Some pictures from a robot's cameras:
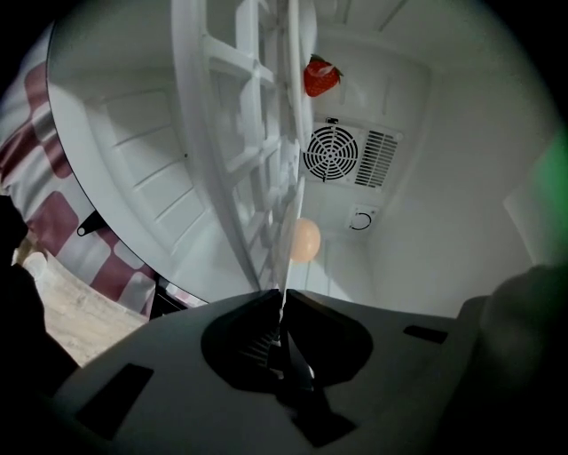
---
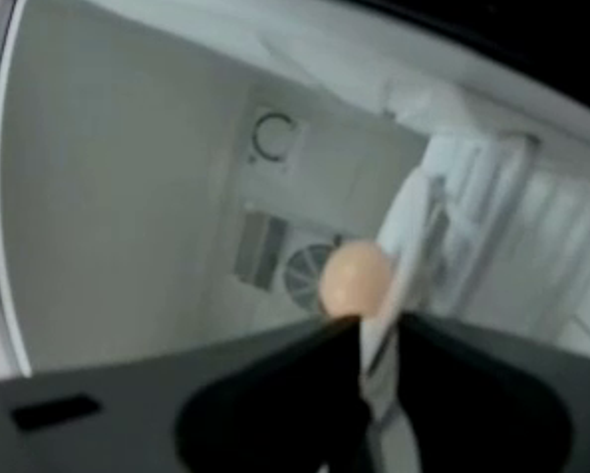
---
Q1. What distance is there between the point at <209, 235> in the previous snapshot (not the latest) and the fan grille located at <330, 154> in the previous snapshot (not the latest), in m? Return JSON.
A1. {"answer_m": 0.297}

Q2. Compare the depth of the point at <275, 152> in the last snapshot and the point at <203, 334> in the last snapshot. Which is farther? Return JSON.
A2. {"answer": "point at <203, 334> in the last snapshot"}

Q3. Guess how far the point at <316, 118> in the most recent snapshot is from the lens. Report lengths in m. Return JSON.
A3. {"answer_m": 0.260}

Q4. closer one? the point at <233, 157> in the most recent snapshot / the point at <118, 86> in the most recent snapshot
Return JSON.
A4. {"answer": "point at <118, 86> in the most recent snapshot"}

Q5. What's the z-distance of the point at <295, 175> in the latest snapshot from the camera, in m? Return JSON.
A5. {"answer_m": 0.287}

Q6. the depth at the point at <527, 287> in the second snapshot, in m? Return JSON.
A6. {"answer_m": 0.256}

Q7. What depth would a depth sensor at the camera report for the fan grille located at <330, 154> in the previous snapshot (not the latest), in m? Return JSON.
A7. {"answer_m": 0.173}

